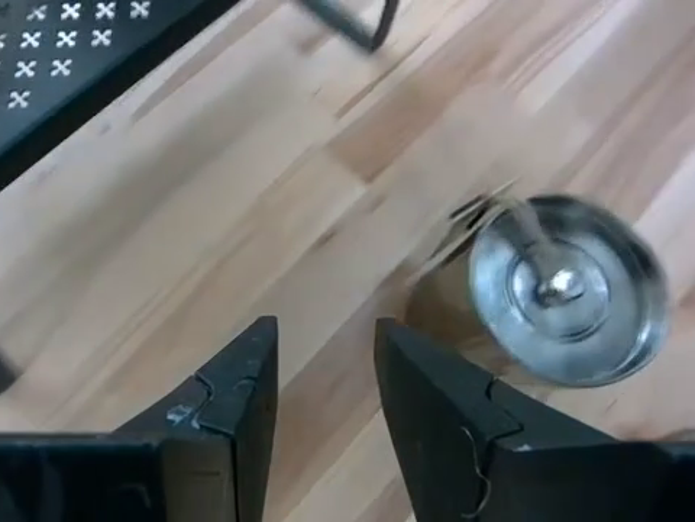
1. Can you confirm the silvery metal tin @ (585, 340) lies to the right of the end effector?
Yes.
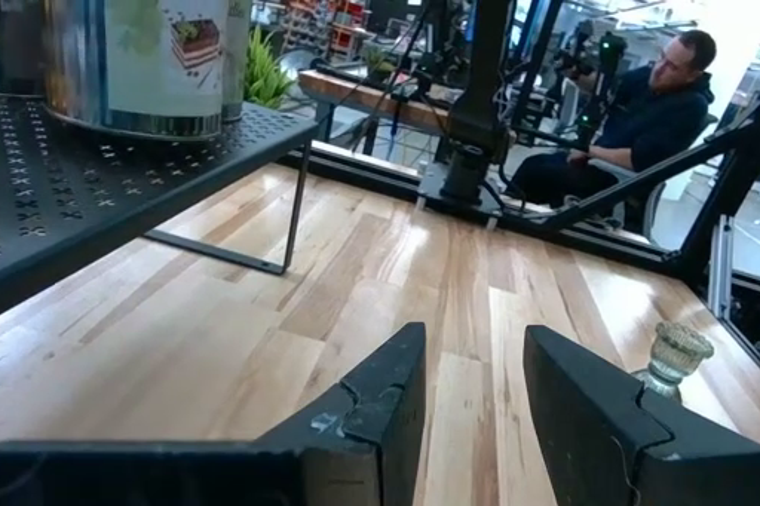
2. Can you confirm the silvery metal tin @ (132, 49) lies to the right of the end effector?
No.
